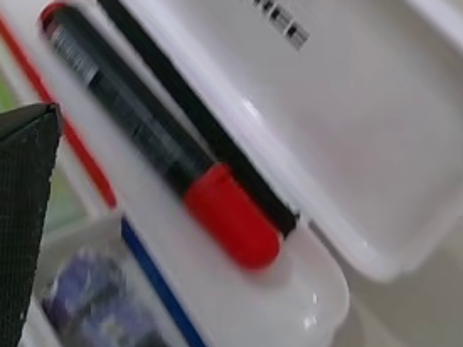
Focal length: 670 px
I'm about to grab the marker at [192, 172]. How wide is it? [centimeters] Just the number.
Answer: 1.7
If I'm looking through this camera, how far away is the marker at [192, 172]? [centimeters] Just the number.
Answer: 23.7
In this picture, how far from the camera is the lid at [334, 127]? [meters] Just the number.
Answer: 0.235
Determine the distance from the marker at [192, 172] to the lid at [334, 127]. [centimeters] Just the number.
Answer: 5.2
